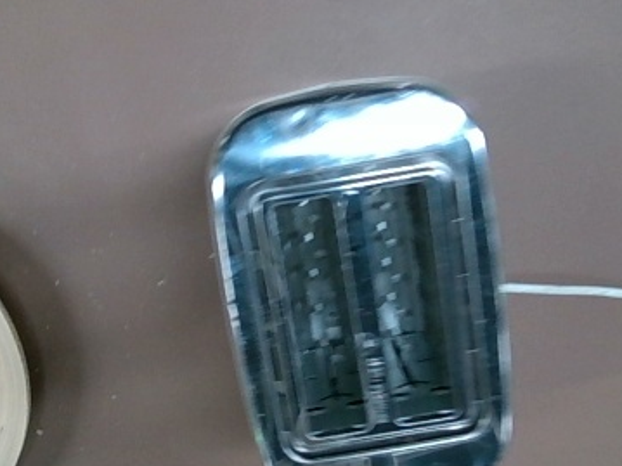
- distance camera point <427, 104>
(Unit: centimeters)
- about 35 cm
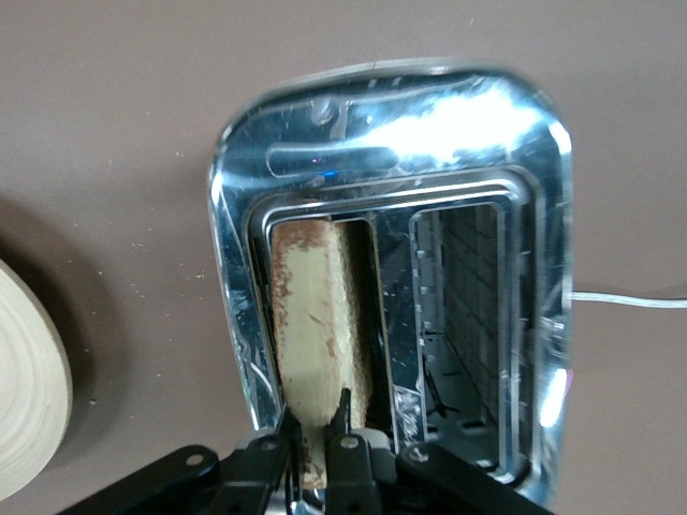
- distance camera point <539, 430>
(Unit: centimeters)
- about 20 cm
